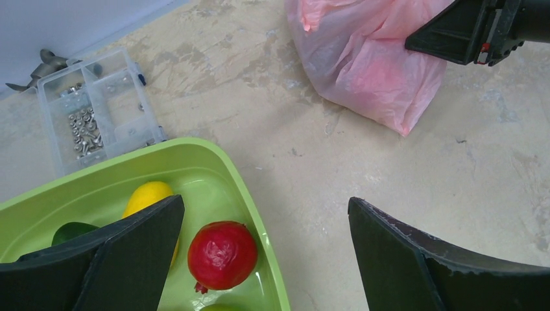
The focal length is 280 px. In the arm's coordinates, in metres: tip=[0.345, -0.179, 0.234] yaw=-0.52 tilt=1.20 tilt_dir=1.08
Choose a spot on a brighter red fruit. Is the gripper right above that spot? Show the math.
Brighter red fruit: at (222, 255)
Where the gripper would land: (285, 236)
Gap right in the picture ~ -0.059 m
Gap up in the picture ~ -0.023 m
Picture right, in the arm's axes = (cos(yaw), sin(yaw)) = (cos(-0.52), sin(-0.52)) = (0.868, -0.497)
Picture up, in the arm's axes = (-sin(yaw), cos(yaw)) = (0.497, 0.868)
Move = gap right * picture right + gap up * picture up = -0.059 * (0.868, -0.497) + (-0.023) * (0.497, 0.868) = (-0.063, 0.009) m
New position = tip + move = (0.345, -0.179) + (-0.063, 0.009) = (0.282, -0.170) m
Distance to move = sqrt((-0.063)**2 + 0.009**2) = 0.064 m
Lined up (within 0.02 m)? 0.064 >= 0.02, so no
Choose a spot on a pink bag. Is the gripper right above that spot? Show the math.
Pink bag: at (377, 78)
Where the gripper would land: (285, 236)
Gap right in the picture ~ 0.115 m
Gap up in the picture ~ 0.174 m
Picture right, in the arm's axes = (cos(yaw), sin(yaw)) = (cos(-0.52), sin(-0.52)) = (0.868, -0.497)
Picture up, in the arm's axes = (-sin(yaw), cos(yaw)) = (0.497, 0.868)
Move = gap right * picture right + gap up * picture up = 0.115 * (0.868, -0.497) + 0.174 * (0.497, 0.868) = (0.186, 0.094) m
New position = tip + move = (0.345, -0.179) + (0.186, 0.094) = (0.531, -0.085) m
Distance to move = sqrt(0.186**2 + 0.094**2) = 0.208 m
Lined up (within 0.02 m)? 0.208 >= 0.02, so no
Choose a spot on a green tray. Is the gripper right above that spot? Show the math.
Green tray: at (86, 197)
Where the gripper would land: (285, 236)
Gap right in the picture ~ -0.243 m
Gap up in the picture ~ 0.044 m
Picture right, in the arm's axes = (cos(yaw), sin(yaw)) = (cos(-0.52), sin(-0.52)) = (0.868, -0.497)
Picture up, in the arm's axes = (-sin(yaw), cos(yaw)) = (0.497, 0.868)
Move = gap right * picture right + gap up * picture up = -0.243 * (0.868, -0.497) + 0.044 * (0.497, 0.868) = (-0.189, 0.159) m
New position = tip + move = (0.345, -0.179) + (-0.189, 0.159) = (0.156, -0.020) m
Distance to move = sqrt((-0.189)**2 + 0.159**2) = 0.247 m
Lined up (within 0.02 m)? 0.247 >= 0.02, so no
